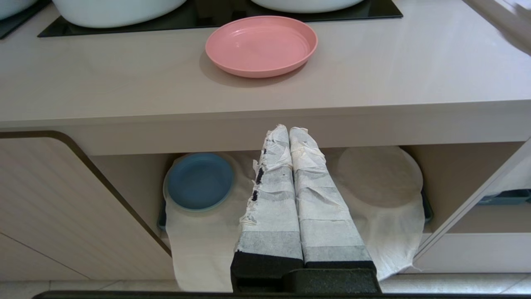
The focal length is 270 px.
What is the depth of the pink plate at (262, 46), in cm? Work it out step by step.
Actual size ≈ 19.8 cm
Endpoints: (205, 50), (317, 43)
Size in the image = sqrt((317 - 205)^2 + (50 - 43)^2) = 112 px
Depth = focal length * actual size / size in the image = 270 * 19.8 / 112 = 47.7 cm
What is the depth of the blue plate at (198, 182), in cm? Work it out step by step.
Actual size ≈ 19.9 cm
Endpoints: (167, 182), (232, 182)
Size in the image = 232 - 167 = 65 px
Depth = focal length * actual size / size in the image = 270 * 19.9 / 65 = 82.7 cm
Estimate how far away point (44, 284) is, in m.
1.142
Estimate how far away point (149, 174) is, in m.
0.748
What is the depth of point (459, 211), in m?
0.663
